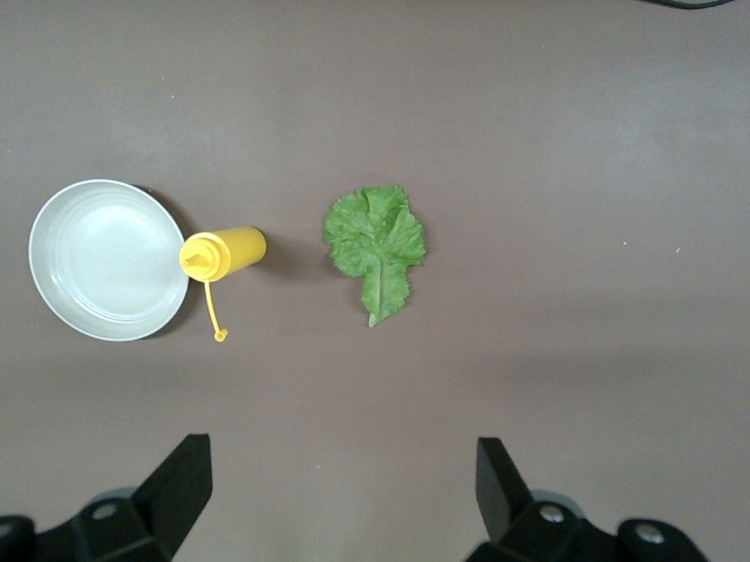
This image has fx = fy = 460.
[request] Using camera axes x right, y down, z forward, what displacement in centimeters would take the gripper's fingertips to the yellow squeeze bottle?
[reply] -14.1, -8.4, 25.2
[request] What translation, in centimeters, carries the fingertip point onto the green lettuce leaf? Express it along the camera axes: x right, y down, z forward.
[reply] 0.5, -11.7, 37.7
